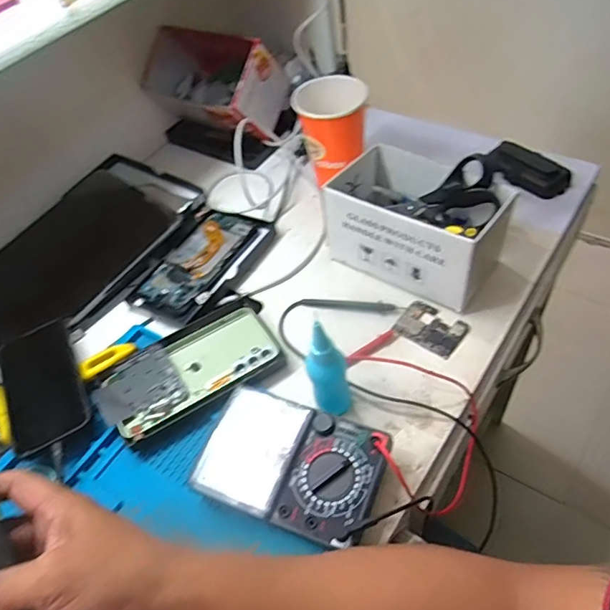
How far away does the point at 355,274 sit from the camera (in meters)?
0.579

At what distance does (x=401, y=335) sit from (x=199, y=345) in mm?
211

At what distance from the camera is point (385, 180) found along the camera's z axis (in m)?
0.590

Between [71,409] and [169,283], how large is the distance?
17.8cm

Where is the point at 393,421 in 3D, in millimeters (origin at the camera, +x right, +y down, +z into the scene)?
(83, 110, 452)

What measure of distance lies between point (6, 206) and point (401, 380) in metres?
0.617

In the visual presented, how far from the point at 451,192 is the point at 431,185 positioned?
40 millimetres

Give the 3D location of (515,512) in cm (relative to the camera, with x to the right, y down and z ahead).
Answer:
(46.4, 45.8, 103.5)

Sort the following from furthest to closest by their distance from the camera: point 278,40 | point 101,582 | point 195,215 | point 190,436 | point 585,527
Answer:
point 585,527 > point 278,40 > point 195,215 > point 190,436 > point 101,582

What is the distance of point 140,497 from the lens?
0.434m

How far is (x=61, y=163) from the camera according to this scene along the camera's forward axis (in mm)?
731

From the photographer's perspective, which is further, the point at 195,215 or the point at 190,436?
the point at 195,215

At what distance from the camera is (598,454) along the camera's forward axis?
133.5cm

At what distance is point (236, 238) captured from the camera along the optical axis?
62.1 cm

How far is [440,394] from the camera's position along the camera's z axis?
0.460 metres

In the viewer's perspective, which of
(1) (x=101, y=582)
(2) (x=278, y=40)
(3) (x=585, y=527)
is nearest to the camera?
(1) (x=101, y=582)

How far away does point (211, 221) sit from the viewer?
646mm

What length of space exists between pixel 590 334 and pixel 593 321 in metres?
0.036

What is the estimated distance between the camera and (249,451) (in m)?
0.413

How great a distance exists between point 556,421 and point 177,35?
1333 mm

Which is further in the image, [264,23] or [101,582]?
[264,23]

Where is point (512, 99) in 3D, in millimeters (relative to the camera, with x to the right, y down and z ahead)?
(556, -542, 1322)
